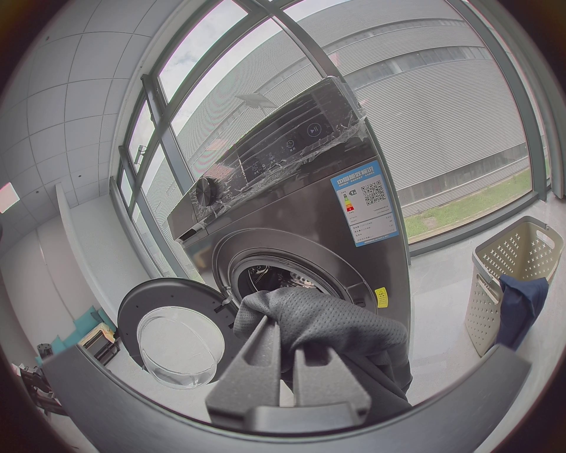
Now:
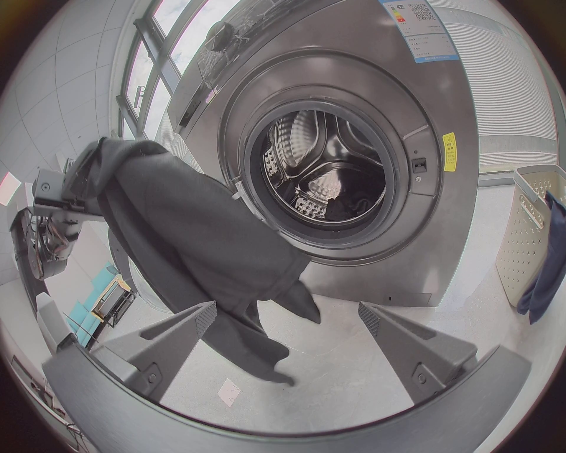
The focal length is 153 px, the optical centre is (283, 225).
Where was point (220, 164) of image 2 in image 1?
[214, 275]
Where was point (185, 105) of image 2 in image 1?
[183, 230]
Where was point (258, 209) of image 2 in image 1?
hidden
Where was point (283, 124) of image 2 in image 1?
hidden
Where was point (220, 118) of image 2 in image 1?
[213, 248]
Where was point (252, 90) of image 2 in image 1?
[237, 241]
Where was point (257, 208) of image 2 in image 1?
hidden
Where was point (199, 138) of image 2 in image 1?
[196, 253]
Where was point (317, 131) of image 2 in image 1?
hidden
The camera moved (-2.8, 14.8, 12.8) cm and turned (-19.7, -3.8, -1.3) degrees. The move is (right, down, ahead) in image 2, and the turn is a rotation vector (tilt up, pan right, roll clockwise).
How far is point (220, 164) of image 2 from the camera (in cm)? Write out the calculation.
Same point in image 1: (214, 275)
Lens distortion: too large to triangulate
Depth by eye ≈ 35.9 cm
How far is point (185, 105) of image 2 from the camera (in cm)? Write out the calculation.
Same point in image 1: (183, 230)
Lens distortion: too large to triangulate
Depth by eye ≈ 26.0 cm
